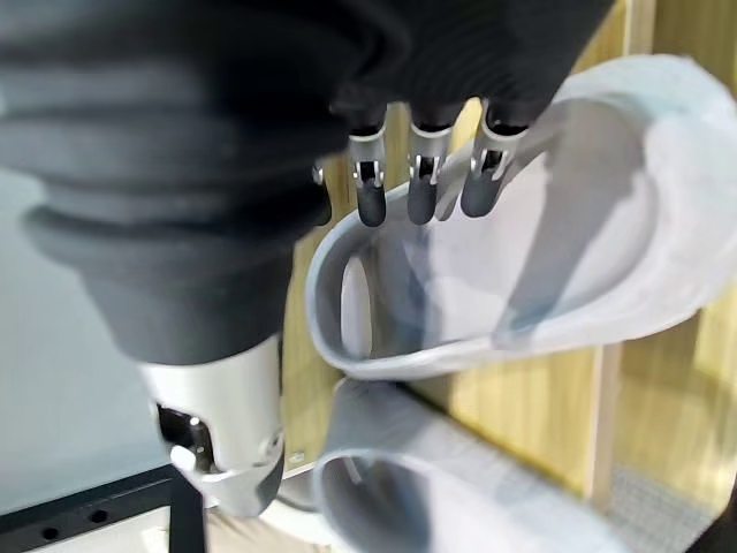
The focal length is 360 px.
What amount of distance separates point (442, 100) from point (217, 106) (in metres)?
0.051

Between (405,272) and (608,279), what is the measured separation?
0.347 feet

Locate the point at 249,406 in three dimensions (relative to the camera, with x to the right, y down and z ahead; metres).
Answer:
(-0.019, 0.021, 0.067)

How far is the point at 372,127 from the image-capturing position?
11.5cm

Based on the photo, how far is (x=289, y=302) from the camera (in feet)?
0.934

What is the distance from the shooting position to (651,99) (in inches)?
3.44

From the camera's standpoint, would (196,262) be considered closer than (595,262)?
Yes

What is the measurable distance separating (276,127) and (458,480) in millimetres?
177

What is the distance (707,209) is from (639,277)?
19 mm

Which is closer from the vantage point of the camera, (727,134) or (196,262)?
(196,262)

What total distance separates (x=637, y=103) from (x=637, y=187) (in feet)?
0.068

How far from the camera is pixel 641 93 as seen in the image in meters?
0.090

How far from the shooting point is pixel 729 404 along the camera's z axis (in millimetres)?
233

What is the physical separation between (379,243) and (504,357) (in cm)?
8.9

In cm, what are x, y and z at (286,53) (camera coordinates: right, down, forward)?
(-0.8, -3.0, 4.6)

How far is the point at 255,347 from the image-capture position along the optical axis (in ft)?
0.200

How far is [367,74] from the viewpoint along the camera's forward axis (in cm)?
6.0

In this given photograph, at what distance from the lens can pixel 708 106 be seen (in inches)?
3.10

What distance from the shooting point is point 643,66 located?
9.5 centimetres

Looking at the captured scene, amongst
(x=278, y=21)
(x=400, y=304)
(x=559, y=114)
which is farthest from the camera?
(x=400, y=304)

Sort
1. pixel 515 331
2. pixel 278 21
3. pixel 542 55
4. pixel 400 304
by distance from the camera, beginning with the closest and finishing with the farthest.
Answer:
pixel 278 21, pixel 542 55, pixel 515 331, pixel 400 304

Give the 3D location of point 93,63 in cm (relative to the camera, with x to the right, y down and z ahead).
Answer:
(-2.9, -2.6, 4.1)

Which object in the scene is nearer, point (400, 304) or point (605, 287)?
point (605, 287)
